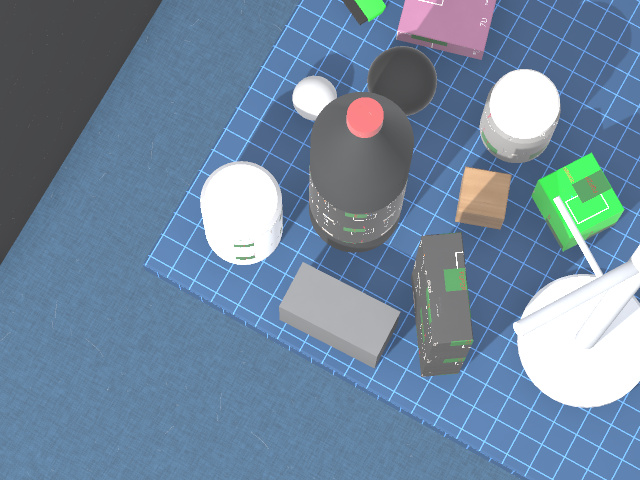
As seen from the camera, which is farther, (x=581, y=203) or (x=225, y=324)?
(x=225, y=324)

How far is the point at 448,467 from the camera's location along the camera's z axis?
2797 mm

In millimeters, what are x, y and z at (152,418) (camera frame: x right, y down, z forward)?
(-225, 240, 2808)

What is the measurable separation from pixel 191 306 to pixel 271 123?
860 mm

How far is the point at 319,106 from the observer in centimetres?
198.2

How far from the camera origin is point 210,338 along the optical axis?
2.833 meters

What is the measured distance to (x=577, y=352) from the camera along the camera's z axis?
195.5 centimetres

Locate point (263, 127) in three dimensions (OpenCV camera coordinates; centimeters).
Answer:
(-5.4, -10.8, 201.6)

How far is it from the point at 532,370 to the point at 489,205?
15.9 centimetres

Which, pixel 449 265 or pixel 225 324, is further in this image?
pixel 225 324

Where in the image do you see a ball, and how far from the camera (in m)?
(313, 96), 1.979 m

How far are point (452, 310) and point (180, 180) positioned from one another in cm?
113.5

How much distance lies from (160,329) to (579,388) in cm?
99.9

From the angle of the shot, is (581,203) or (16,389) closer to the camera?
(581,203)

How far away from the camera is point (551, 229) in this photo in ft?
6.531

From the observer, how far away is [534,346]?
1956mm

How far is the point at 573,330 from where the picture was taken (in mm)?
1960

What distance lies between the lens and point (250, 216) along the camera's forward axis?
6.176 ft
